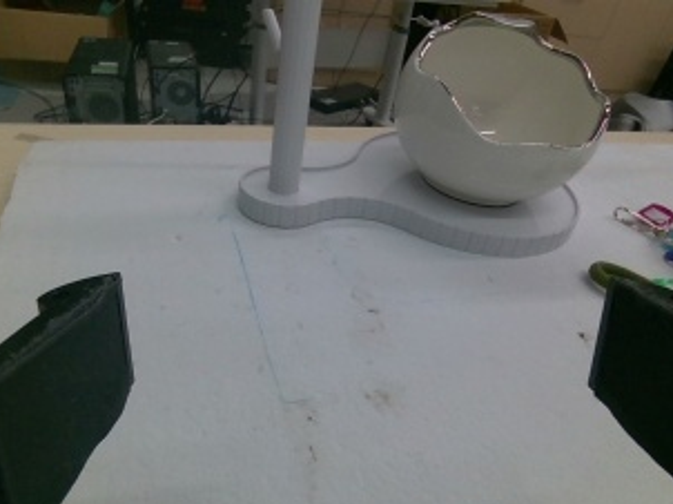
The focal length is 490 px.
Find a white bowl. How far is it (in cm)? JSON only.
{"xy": [500, 105], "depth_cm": 36.8}
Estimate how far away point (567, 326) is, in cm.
26.3
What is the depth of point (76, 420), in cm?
6.8
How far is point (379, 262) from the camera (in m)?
0.290
